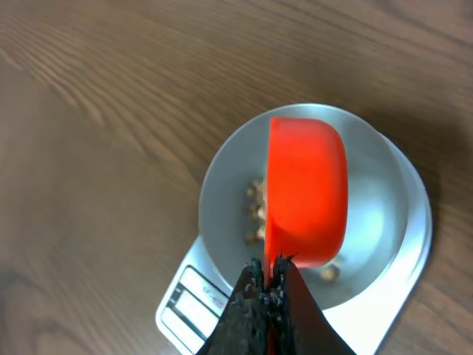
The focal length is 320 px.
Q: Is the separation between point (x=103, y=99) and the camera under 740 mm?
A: yes
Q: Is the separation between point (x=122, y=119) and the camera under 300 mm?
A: no
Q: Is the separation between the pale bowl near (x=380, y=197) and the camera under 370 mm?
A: yes
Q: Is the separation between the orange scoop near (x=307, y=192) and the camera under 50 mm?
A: no
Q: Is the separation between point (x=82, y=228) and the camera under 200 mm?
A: no
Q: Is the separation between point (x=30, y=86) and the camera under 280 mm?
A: no
